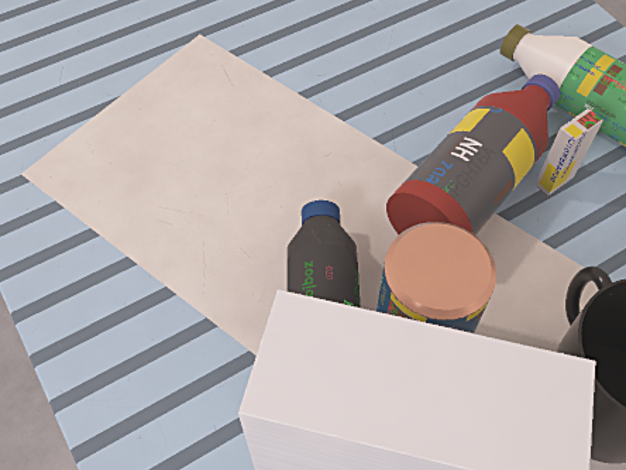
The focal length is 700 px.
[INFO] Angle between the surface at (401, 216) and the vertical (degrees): 0
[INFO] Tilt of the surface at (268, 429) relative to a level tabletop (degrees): 90
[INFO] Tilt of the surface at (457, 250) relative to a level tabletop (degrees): 0
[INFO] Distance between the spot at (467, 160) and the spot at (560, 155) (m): 0.084
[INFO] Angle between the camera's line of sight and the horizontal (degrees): 57
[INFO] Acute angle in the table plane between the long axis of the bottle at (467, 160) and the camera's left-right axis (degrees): 51
